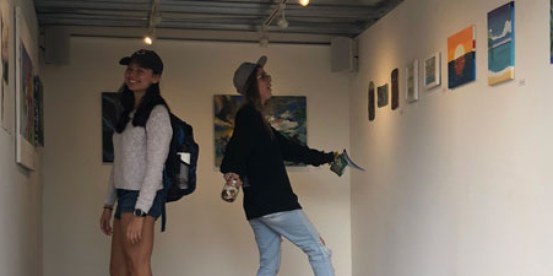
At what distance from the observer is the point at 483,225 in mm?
5421

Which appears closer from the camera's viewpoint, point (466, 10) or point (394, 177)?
point (466, 10)

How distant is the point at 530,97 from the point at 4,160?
2.62 m

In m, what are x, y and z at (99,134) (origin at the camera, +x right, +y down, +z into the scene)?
(-1.49, -0.03, 8.15)

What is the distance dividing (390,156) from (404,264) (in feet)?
2.76

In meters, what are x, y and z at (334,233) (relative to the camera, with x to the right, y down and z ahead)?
(0.51, 0.84, 8.50)

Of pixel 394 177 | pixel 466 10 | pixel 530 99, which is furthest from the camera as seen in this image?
pixel 394 177

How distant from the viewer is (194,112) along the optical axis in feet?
27.4

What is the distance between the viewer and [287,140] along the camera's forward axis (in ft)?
22.7

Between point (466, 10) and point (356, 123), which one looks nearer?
point (466, 10)

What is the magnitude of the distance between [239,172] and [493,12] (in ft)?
6.58

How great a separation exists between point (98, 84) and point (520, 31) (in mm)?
4225

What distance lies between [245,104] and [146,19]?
174 cm

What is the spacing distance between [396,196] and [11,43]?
3.20 meters

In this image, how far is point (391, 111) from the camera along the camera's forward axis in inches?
285

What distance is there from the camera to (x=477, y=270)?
5.50 m

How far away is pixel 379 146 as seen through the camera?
7583 mm

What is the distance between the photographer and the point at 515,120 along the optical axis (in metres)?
5.02

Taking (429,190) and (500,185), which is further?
(429,190)

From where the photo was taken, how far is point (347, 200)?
8550 millimetres

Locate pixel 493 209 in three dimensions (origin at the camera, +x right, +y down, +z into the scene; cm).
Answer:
(119, 39, 529)

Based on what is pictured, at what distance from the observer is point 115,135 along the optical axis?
5.39 metres

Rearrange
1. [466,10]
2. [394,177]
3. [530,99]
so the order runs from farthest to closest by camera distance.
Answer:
[394,177], [466,10], [530,99]
